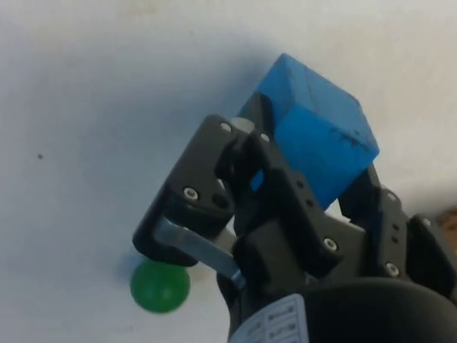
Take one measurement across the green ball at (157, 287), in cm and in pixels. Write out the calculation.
True span ~ 4.2 cm
Opposite edges: (130, 282), (188, 293)
Apparent span = sqrt((188 - 130)**2 + (293 - 282)**2) = 59 px
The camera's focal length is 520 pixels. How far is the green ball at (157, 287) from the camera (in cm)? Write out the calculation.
Distance from the camera = focal length * true span / apparent span = 520 * 4.2 / 59 = 37.0 cm
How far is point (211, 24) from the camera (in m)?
0.28
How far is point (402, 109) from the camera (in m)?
0.33
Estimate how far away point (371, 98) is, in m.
0.32
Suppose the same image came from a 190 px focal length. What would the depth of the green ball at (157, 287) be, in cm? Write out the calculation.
Distance from the camera = focal length * true span / apparent span = 190 * 4.2 / 59 = 13.5 cm
